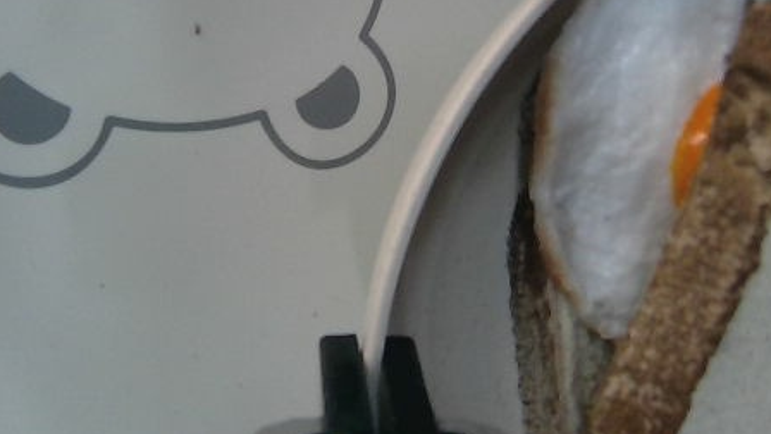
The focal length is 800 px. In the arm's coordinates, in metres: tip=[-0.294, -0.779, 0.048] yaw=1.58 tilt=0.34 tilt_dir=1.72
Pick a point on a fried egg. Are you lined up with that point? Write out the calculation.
Fried egg: at (625, 152)
Going straight down, the gripper lands at: (295, 320)
Gap right in the image ≈ 0.051 m
Gap up in the image ≈ 0.047 m
Image right, in the arm's axes = (cos(yaw), sin(yaw)) = (cos(1.58), sin(1.58)) = (-0.009, 1.000)
Image up, in the arm's axes = (-sin(yaw), cos(yaw)) = (-1.000, -0.009)
Move = gap right * image right + gap up * image up = 0.051 * (-0.009, 1.000) + 0.047 * (-1.000, -0.009) = (-0.047, 0.051) m
New position = tip + move = (-0.294, -0.779) + (-0.047, 0.051) = (-0.341, -0.728) m
Distance to move = sqrt((-0.047)^2 + 0.051^2) = 0.069 m
Lined up (within 0.02 m)? 0.069 >= 0.02, so no
